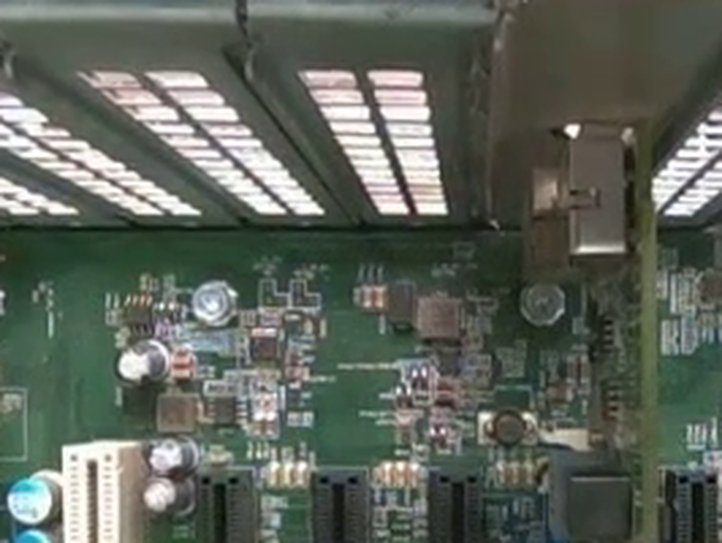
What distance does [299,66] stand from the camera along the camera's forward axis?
101mm

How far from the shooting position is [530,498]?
18.7 cm

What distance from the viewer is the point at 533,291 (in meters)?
0.189

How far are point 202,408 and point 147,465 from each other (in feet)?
0.045

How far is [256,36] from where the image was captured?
0.093m

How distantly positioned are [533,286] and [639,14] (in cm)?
10.6

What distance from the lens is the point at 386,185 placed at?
159mm

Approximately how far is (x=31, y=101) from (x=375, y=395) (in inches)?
3.71

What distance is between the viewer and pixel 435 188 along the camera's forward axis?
0.520ft

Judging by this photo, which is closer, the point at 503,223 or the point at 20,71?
the point at 20,71

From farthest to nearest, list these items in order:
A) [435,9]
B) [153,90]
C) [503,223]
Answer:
[503,223]
[153,90]
[435,9]

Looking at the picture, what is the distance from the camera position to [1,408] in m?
0.199

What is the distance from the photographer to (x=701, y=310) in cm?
18.7

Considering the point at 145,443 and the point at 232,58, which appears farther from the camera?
the point at 145,443

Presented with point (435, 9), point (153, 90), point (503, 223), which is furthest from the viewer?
point (503, 223)

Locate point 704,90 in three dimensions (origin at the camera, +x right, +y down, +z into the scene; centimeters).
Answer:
(3.3, -1.7, 10.2)

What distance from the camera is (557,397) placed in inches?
7.42

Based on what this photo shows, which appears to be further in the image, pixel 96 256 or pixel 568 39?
pixel 96 256

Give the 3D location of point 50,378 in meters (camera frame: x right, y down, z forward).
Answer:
(-0.055, 0.020, 0.199)

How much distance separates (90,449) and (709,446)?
10.7 centimetres

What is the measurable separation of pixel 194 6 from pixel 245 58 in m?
0.011

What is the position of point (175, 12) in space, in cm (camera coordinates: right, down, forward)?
(-1.4, -2.0, 9.0)

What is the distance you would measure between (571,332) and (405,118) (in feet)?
0.271
